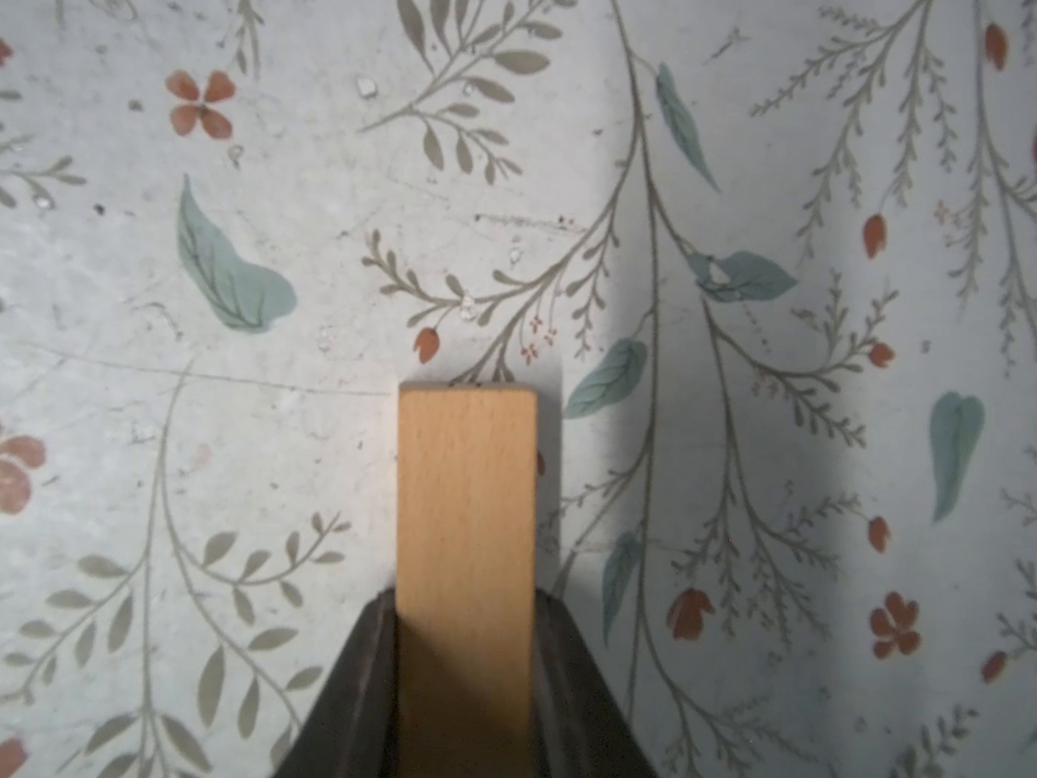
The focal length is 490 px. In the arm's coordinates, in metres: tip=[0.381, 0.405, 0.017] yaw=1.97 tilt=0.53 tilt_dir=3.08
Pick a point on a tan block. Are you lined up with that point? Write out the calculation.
Tan block: at (464, 495)
Where the gripper would land: (473, 627)
Gap right in the picture ≈ -0.004 m
Gap up in the picture ≈ 0.027 m
Picture right, in the arm's axes = (cos(yaw), sin(yaw)) = (cos(1.97), sin(1.97)) = (-0.389, 0.921)
Picture up, in the arm's axes = (-sin(yaw), cos(yaw)) = (-0.921, -0.389)
Move = gap right × picture right + gap up × picture up = -0.004 × (-0.389, 0.921) + 0.027 × (-0.921, -0.389) = (-0.023, -0.014) m
Goal = tip + move = (0.381, 0.405) + (-0.023, -0.014) = (0.358, 0.391) m
Length of the move = √((-0.023)² + (-0.014)²) = 0.027 m
Lined up (within 0.02 m)? 0.027 ≥ 0.02, so no
